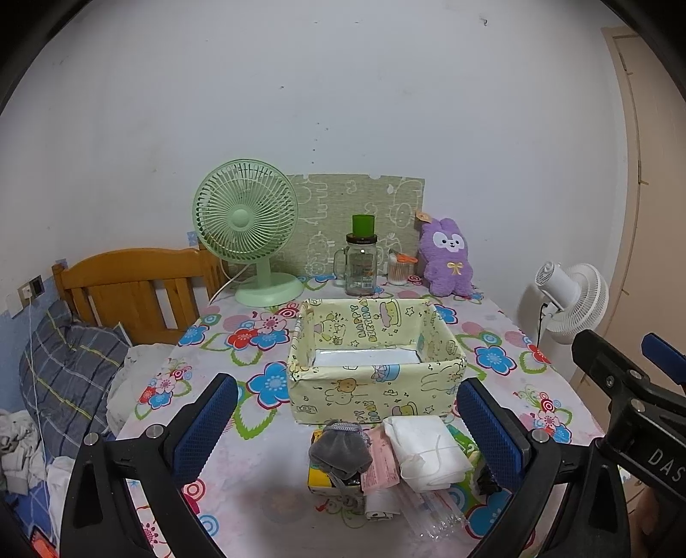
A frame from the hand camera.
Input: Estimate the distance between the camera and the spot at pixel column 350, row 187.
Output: Around 64.9 centimeters.
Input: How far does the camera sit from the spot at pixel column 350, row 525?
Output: Around 18.3 centimeters.
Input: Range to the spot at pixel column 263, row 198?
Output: Around 43.8 centimeters.
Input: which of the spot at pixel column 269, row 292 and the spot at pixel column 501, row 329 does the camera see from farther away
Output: The spot at pixel column 269, row 292.
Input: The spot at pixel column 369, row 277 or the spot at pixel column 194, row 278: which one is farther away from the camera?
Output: The spot at pixel column 194, row 278.
